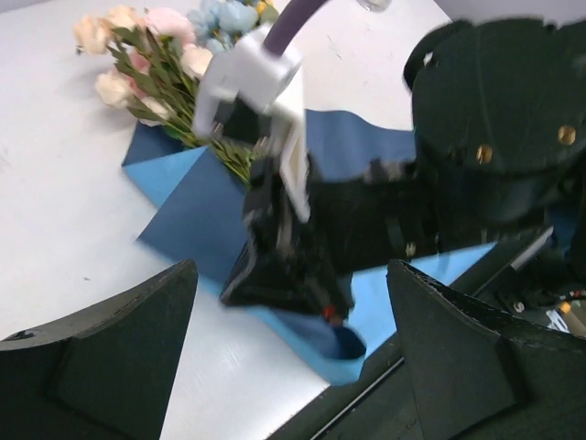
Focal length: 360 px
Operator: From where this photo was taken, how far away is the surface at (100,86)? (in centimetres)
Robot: 43.6 centimetres
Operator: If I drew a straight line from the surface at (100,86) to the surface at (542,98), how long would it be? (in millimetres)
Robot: 471 millimetres
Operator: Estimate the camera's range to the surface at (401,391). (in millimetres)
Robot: 455 millimetres
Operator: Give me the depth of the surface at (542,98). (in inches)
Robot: 4.6 inches
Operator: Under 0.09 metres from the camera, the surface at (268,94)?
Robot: no
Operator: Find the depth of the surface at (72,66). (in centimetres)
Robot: 51.8 centimetres
